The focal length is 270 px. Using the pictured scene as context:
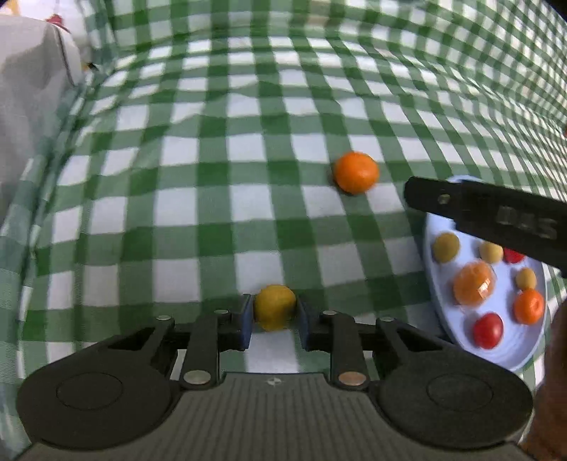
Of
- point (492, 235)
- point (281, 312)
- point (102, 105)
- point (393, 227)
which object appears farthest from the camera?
point (102, 105)

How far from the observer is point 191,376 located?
60 millimetres

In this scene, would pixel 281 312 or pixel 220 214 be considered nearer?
pixel 281 312

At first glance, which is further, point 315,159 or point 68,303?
point 315,159

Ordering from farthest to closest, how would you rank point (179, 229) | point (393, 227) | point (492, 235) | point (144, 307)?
point (393, 227) > point (179, 229) > point (144, 307) > point (492, 235)

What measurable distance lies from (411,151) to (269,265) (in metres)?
0.203

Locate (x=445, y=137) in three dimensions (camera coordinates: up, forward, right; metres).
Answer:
(0.130, 0.276, 0.221)

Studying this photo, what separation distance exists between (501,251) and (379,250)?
0.454 feet

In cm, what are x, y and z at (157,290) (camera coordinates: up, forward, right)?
(-3.8, 16.9, -8.3)

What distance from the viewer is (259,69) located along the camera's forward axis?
0.288 m

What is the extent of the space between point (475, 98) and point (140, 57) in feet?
1.891

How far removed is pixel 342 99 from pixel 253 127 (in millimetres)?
122

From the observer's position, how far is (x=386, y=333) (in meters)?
0.082

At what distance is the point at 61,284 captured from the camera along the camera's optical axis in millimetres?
157

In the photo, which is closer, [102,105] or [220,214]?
[220,214]

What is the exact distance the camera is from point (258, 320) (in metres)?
0.143

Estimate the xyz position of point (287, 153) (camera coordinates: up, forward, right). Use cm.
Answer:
(7.7, 23.7, 1.0)

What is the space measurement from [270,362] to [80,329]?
142mm

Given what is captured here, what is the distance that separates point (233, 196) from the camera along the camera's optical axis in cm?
21.0

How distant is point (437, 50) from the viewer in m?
0.356

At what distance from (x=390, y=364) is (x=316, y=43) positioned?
1.404 feet

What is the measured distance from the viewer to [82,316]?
0.492 feet

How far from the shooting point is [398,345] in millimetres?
72
